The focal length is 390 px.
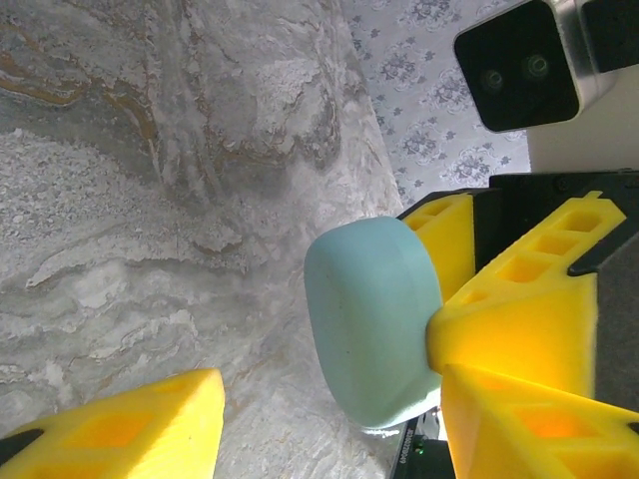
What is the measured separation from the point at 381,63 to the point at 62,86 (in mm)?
501

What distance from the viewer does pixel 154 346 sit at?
0.582 feet

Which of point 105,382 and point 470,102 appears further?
point 470,102

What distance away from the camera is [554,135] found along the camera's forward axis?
0.156 m

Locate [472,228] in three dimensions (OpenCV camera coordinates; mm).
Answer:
(58, -5, 154)

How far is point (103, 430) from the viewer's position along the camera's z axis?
0.231 feet

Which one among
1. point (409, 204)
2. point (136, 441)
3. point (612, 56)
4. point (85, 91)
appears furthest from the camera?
point (409, 204)

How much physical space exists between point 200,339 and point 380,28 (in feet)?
1.734

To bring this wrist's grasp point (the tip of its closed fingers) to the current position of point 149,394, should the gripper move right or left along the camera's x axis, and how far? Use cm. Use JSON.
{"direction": "left", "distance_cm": 3.5}

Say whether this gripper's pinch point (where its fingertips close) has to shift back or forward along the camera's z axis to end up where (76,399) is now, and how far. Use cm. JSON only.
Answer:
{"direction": "forward", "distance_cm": 5.2}

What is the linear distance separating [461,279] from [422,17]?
0.509m

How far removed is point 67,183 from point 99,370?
0.250 feet

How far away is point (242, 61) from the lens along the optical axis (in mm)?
280

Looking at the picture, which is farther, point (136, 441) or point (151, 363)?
point (151, 363)

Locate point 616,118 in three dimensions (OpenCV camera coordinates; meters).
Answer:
(0.102, -0.043, 0.135)

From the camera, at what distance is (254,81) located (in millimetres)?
289

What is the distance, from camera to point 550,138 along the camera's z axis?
15.8cm

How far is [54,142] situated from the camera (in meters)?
0.155

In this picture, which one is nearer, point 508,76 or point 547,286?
point 547,286

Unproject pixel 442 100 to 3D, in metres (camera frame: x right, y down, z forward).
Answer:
(0.171, -0.202, 0.564)

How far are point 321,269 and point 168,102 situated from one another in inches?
6.35

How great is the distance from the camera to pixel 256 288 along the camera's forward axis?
248 mm

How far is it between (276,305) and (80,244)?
0.132 m

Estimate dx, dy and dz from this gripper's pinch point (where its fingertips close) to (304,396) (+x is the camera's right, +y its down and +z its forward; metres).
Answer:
(-0.015, 0.074, 0.178)

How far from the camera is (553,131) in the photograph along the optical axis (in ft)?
0.509

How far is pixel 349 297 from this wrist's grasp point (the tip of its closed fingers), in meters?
0.022

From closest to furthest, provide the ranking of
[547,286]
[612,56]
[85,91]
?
1. [547,286]
2. [612,56]
3. [85,91]
